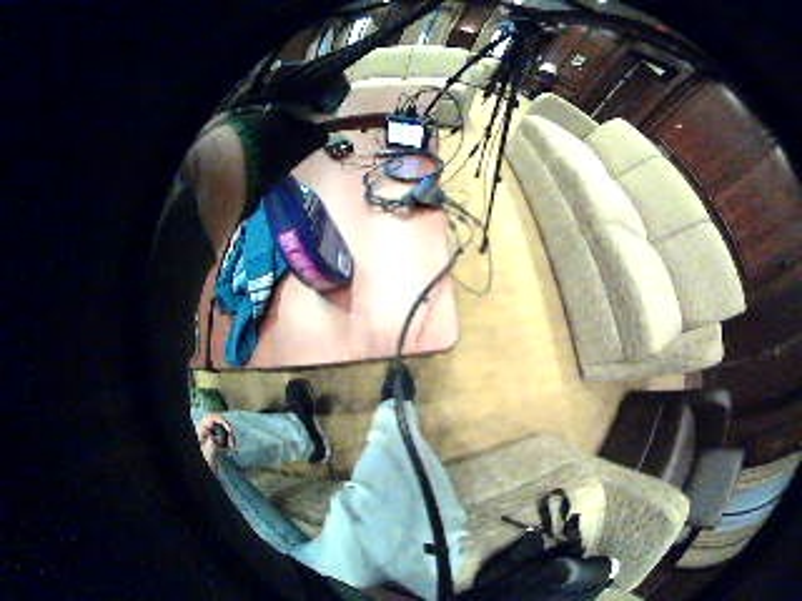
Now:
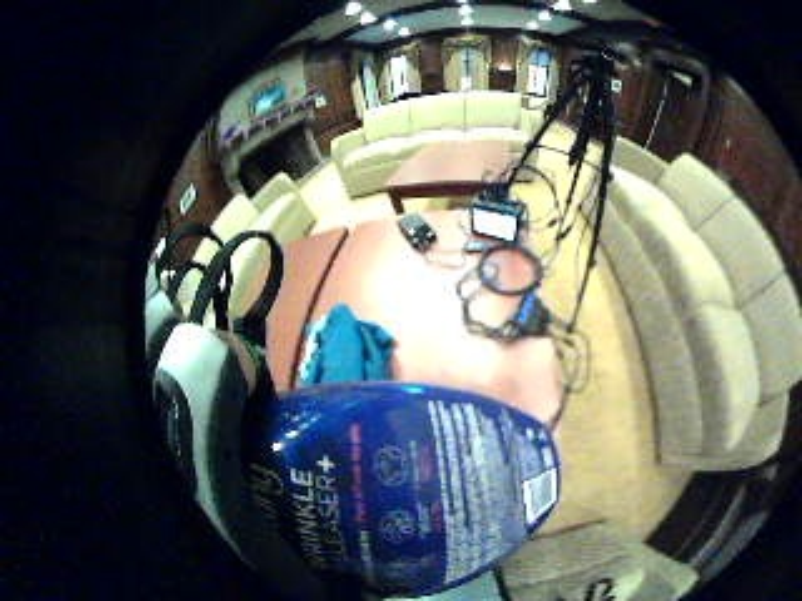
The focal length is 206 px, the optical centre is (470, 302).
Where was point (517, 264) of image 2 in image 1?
[421, 162]
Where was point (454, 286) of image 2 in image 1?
[362, 177]
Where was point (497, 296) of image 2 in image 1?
[398, 182]
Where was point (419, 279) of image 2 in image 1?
[336, 176]
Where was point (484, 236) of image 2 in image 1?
[396, 145]
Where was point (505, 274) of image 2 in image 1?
[407, 167]
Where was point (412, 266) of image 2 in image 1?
[328, 168]
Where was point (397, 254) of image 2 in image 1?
[320, 163]
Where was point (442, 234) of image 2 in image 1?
[359, 146]
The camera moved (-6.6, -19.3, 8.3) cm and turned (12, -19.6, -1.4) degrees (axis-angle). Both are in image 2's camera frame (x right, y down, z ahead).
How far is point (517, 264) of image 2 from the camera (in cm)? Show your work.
In image 1: (421, 162)
Lens distortion: too large to triangulate
Depth ≈ 48.9 cm
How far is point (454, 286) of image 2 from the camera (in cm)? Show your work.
In image 1: (362, 177)
Lens distortion: too large to triangulate
Depth ≈ 46.2 cm
